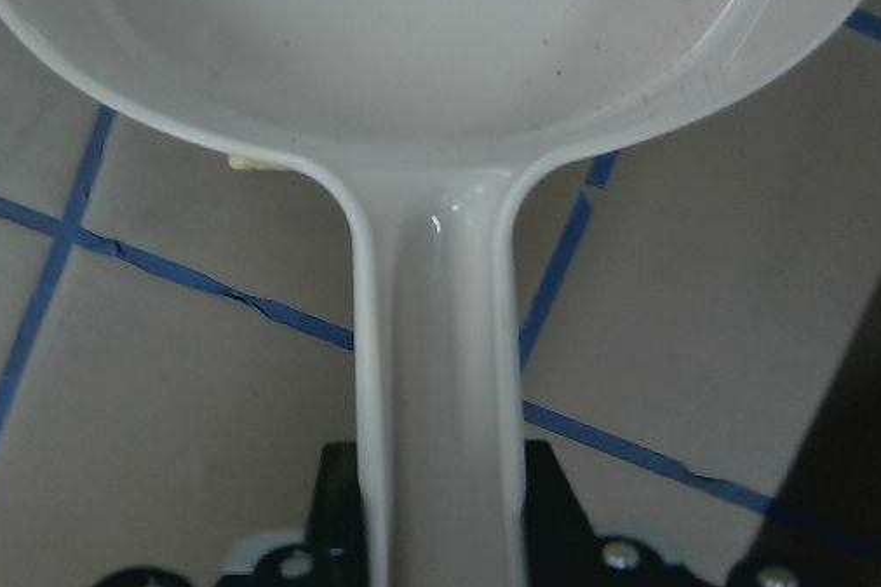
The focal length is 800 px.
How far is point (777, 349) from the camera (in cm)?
41.3
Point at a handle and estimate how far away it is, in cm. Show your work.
Position in the image: (437, 404)
Endpoints: (357, 398), (519, 393)
Size in the image = sqrt((519 - 357)**2 + (398 - 393)**2) = 162 px
Real size ~ 2.9 cm
Distance = focal length * real size / size in the image = 800 * 2.9 / 162 = 14.3 cm
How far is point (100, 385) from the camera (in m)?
0.420
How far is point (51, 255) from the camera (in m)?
0.414
